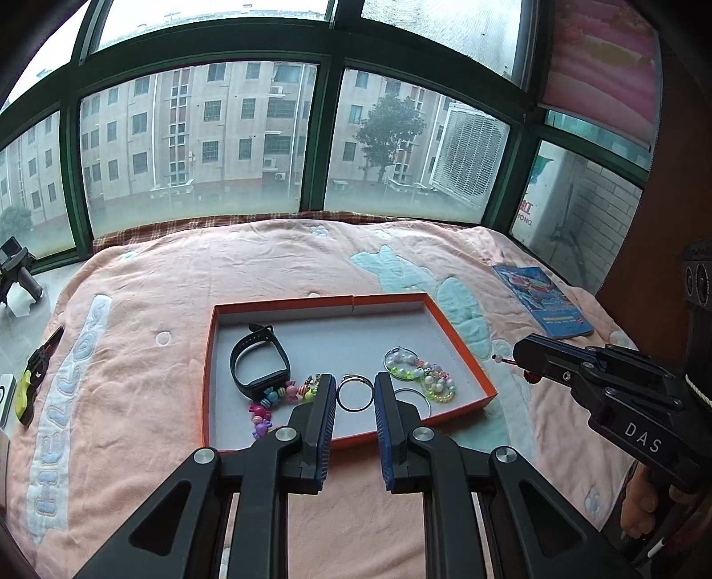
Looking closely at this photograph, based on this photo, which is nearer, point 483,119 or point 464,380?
point 464,380

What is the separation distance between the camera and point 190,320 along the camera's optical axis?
0.32m

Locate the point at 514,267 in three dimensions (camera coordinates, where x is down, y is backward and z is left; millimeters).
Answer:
(-106, -593, -390)

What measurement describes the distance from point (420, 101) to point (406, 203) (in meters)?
0.29

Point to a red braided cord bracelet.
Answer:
(530, 377)

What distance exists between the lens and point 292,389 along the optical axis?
25.6 cm

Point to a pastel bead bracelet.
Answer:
[418,370]

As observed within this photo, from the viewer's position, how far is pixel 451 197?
0.75 m

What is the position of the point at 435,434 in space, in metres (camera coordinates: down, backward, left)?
(0.039, -0.077, -0.025)

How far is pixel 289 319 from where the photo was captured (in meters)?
0.35

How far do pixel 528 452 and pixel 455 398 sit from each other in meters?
0.12

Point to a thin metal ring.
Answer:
(354, 392)

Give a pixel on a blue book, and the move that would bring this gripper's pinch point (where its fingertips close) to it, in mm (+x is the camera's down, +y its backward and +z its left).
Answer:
[543, 301], offset (-53, -359, -401)

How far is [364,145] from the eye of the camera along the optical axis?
0.56 metres

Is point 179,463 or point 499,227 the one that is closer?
point 179,463

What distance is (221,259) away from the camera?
1.432 feet

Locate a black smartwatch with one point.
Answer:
(258, 361)

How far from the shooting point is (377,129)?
1.784 ft

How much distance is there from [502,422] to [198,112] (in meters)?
0.74

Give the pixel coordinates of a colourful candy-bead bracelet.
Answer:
(276,401)

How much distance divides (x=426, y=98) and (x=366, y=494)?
0.77 m

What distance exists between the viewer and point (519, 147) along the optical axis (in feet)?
2.08

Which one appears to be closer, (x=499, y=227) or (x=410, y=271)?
(x=410, y=271)
